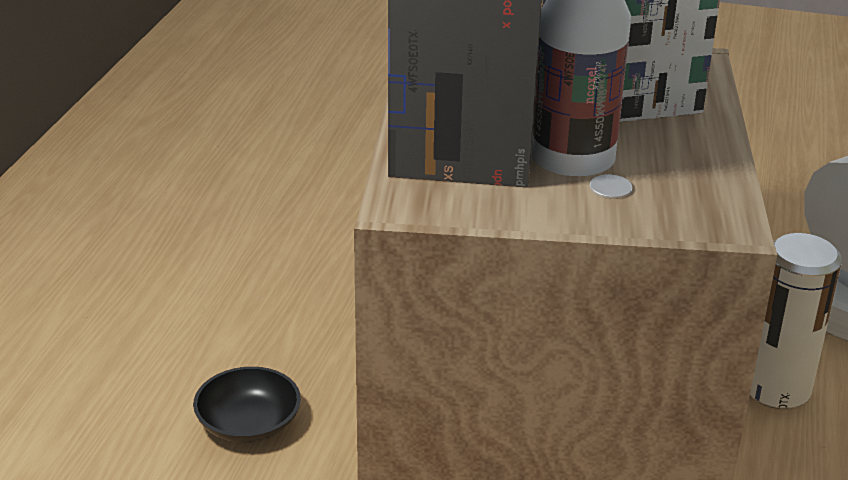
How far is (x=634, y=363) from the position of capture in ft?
2.642

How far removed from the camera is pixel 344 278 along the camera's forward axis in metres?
1.172

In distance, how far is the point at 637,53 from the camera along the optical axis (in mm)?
857

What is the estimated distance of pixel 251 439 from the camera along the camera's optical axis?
0.972 meters

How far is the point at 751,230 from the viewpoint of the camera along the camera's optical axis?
0.776m

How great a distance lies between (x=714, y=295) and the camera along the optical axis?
0.773 m

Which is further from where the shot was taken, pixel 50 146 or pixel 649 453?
pixel 50 146

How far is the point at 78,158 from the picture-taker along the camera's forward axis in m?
1.338

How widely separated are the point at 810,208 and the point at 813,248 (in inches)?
5.08

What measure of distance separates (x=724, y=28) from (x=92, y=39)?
29.49 inches

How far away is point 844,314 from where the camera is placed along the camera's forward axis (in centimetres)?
109.3

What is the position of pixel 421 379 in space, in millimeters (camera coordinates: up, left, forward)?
(-86, 2, 826)

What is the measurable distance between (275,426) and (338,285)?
213mm

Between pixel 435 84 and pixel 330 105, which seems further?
pixel 330 105

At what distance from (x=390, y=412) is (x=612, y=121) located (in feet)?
0.751

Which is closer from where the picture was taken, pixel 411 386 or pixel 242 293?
pixel 411 386

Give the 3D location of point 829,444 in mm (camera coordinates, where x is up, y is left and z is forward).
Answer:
(-154, -305, 1002)
